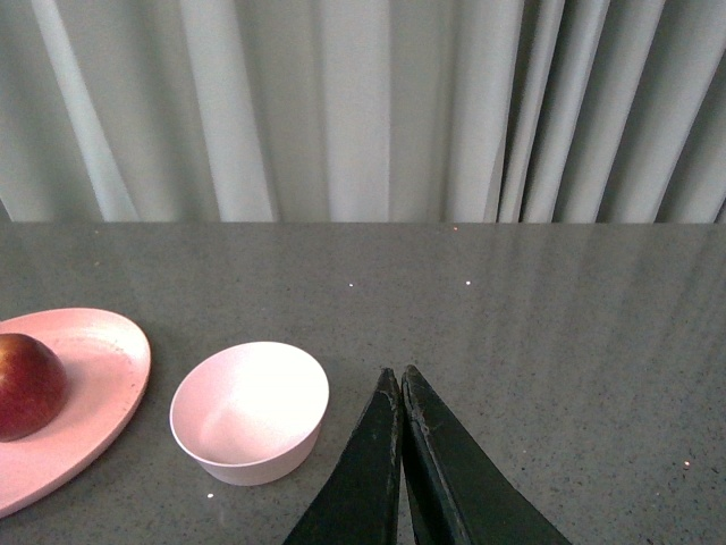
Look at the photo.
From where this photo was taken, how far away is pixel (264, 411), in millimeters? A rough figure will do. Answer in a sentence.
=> From where the picture was taken, pixel (264, 411) is about 385 mm away.
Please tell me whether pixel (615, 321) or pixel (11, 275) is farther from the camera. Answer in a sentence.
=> Depth comparison of pixel (615, 321) and pixel (11, 275): the farther is pixel (11, 275).
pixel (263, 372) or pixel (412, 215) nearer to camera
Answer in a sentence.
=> Pixel (263, 372) and pixel (412, 215) differ in depth, and the closer of them is pixel (263, 372).
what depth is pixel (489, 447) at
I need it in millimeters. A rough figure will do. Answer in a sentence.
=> Seen from the camera, pixel (489, 447) lies at a depth of 361 mm.
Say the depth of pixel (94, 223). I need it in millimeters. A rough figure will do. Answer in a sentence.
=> Seen from the camera, pixel (94, 223) lies at a depth of 691 mm.
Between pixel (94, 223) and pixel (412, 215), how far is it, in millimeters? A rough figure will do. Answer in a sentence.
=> The estimated distance from pixel (94, 223) to pixel (412, 215) is 490 mm.
